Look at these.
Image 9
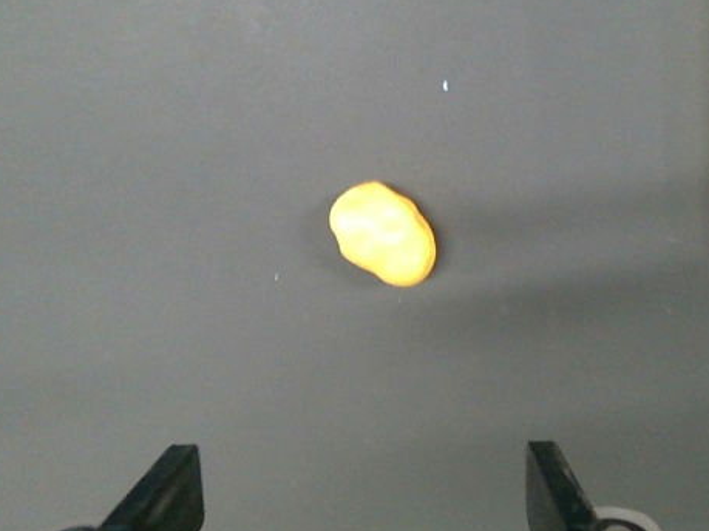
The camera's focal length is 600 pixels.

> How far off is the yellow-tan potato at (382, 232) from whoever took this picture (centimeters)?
46.5 cm from the camera.
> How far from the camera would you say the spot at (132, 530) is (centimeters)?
Roughly 11.9 cm from the viewpoint.
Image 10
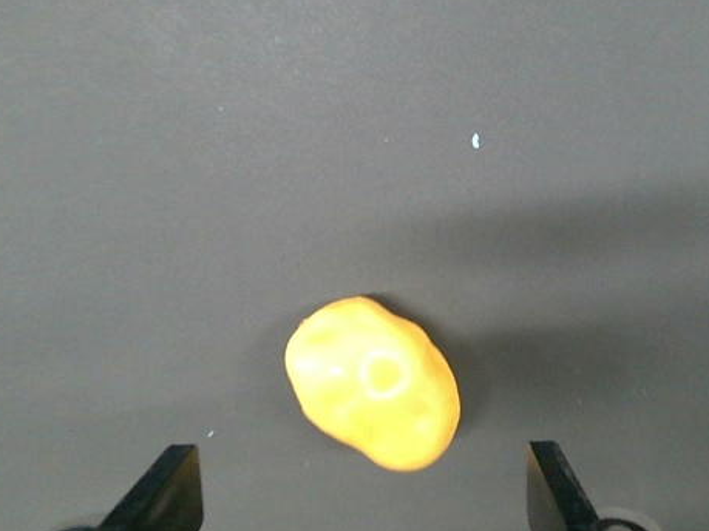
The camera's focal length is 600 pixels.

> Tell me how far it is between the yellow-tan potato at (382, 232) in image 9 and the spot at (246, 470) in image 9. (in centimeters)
approx 29.5 cm
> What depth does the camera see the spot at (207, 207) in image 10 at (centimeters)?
Roughly 31.5 cm.
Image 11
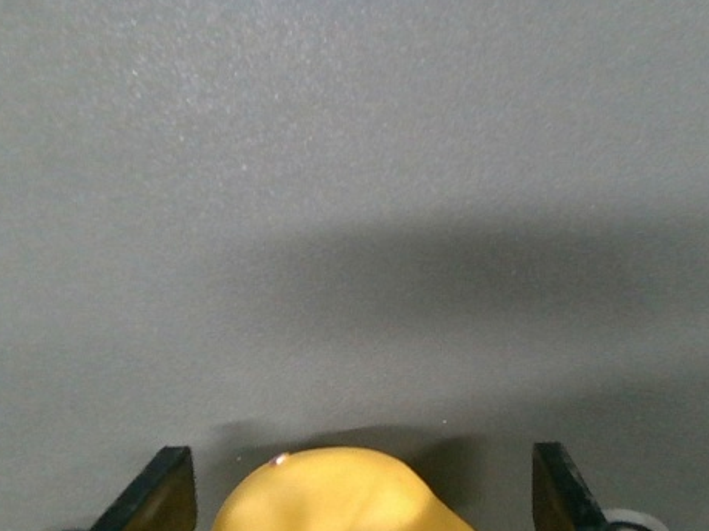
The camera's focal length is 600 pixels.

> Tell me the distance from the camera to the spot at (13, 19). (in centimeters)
15.7 cm or so.
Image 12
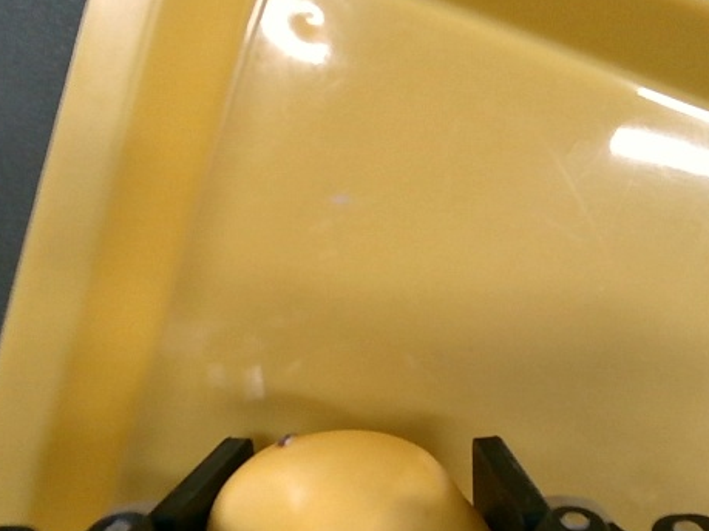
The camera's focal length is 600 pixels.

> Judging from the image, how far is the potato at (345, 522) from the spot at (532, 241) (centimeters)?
Around 8.4 cm.
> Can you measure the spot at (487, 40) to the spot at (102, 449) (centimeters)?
14.1 cm
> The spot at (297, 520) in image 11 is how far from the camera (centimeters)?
Around 14.2 cm.
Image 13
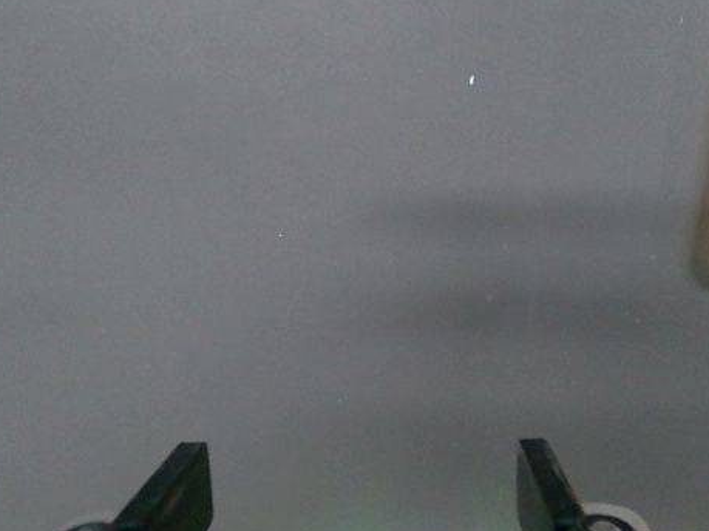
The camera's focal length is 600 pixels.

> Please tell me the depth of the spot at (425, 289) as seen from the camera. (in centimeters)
Somewhere near 56.6 cm.
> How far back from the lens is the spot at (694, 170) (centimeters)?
I'd say 50.8 cm.
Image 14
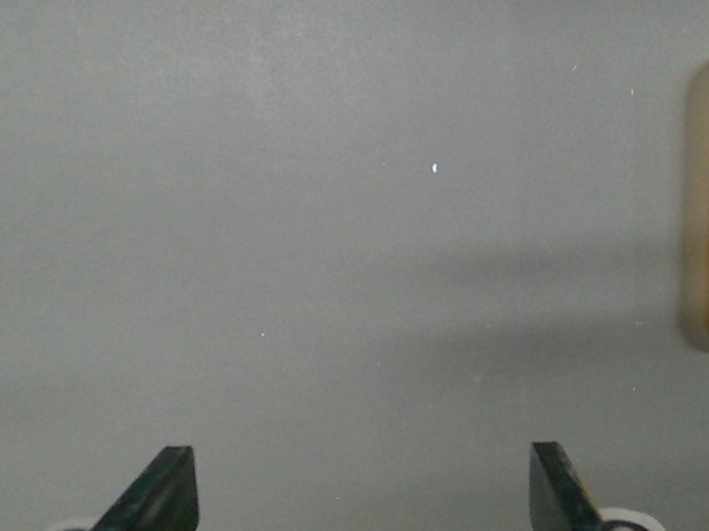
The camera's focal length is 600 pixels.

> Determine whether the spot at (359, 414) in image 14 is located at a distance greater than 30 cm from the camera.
Yes
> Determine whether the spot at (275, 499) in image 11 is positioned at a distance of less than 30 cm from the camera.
Yes
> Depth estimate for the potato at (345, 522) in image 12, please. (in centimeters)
It's roughly 12.1 cm from the lens.
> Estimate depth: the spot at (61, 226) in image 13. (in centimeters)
Roughly 57.4 cm from the viewpoint.
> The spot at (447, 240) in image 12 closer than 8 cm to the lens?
No
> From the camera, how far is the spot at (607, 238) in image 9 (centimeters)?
49.9 cm, roughly.
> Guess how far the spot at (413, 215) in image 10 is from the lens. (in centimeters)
Estimated at 30.4 cm.
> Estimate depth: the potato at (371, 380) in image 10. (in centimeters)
About 27.7 cm.
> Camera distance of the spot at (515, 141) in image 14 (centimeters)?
Depth: 50.2 cm.
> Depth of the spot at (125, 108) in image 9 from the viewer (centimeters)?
Estimated at 50.4 cm.
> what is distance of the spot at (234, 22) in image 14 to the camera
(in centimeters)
Somewhere near 50.2 cm.
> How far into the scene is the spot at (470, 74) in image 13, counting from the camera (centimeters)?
49.7 cm from the camera.
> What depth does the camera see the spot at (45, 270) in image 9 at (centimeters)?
Somewhere near 55.5 cm.
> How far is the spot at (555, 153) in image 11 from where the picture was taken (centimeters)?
The camera is 15.1 cm from the spot at (555, 153) in image 11.
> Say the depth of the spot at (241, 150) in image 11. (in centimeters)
Its depth is about 15.8 cm.
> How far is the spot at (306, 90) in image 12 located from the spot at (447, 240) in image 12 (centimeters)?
My estimate is 5.2 cm.
